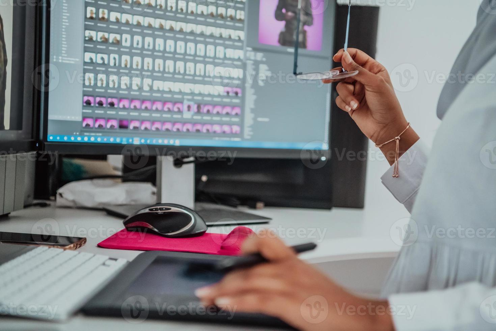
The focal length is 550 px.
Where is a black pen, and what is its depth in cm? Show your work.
Location: (255, 258)
Edge pixels: (215, 267), (316, 245)
Size in the image = sqrt((316 - 215)^2 + (267 - 245)^2) = 103 px
Actual size: about 10.6 cm
Depth = focal length * actual size / size in the image = 550 * 10.6 / 103 = 56.6 cm
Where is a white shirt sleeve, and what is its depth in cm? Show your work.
Location: (408, 174)
Edge pixels: (397, 200), (421, 139)
Size in the image = sqrt((421 - 397)^2 + (200 - 139)^2) = 66 px
Actual size: about 9.8 cm
Depth = focal length * actual size / size in the image = 550 * 9.8 / 66 = 81.7 cm
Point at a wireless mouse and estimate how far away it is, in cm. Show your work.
Location: (167, 220)
Edge pixels: (124, 219), (205, 224)
Size in the image = sqrt((205 - 124)^2 + (224 - 219)^2) = 81 px
Actual size: about 12.0 cm
Depth = focal length * actual size / size in the image = 550 * 12.0 / 81 = 81.5 cm
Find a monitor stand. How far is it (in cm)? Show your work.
Location: (185, 196)
Edge pixels: (104, 207), (268, 220)
Size in the image = sqrt((268 - 104)^2 + (220 - 207)^2) = 165 px
Actual size: about 29.6 cm
Depth = focal length * actual size / size in the image = 550 * 29.6 / 165 = 98.7 cm
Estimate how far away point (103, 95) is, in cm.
89.0
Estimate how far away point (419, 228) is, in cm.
59.8
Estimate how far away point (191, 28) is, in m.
0.926
